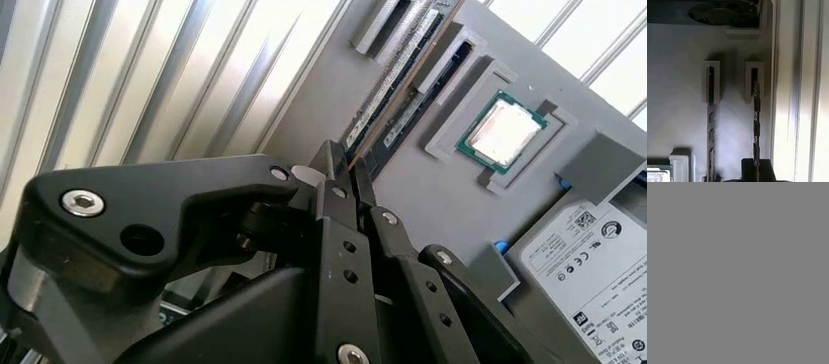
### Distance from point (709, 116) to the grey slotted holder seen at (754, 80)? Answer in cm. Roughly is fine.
5 cm.

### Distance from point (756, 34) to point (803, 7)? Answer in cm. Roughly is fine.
5 cm.

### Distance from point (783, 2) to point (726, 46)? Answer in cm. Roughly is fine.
6 cm.

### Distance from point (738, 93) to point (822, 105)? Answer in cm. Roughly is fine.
8 cm.

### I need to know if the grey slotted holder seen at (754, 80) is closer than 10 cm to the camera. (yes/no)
No.

